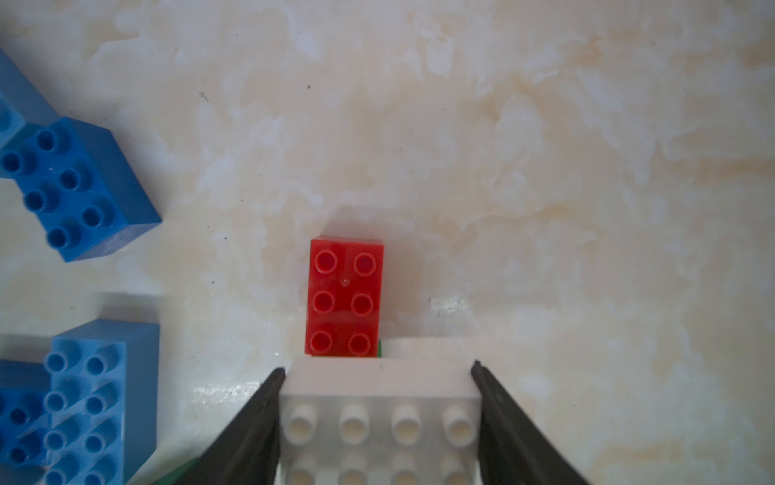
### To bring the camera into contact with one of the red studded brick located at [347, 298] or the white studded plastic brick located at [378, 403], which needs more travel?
the red studded brick

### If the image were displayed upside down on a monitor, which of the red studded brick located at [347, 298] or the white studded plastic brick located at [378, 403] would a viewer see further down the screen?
the red studded brick

